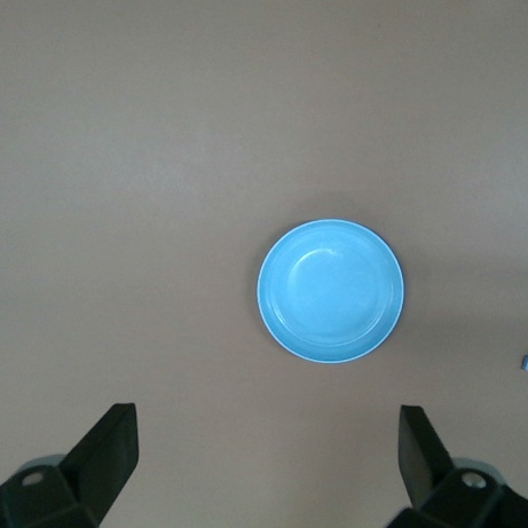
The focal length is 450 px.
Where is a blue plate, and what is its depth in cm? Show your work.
Location: (331, 282)
Edges: (258, 290), (403, 290)
Size in pixels = 403 − 258 = 145 px
Physical size ≈ 19.9 cm
Distance from the camera = focal length × physical size ÷ size in pixels = 450 × 19.9 ÷ 145 = 61.8 cm
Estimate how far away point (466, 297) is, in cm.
62.9
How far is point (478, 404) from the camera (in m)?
0.646
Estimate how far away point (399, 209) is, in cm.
61.7
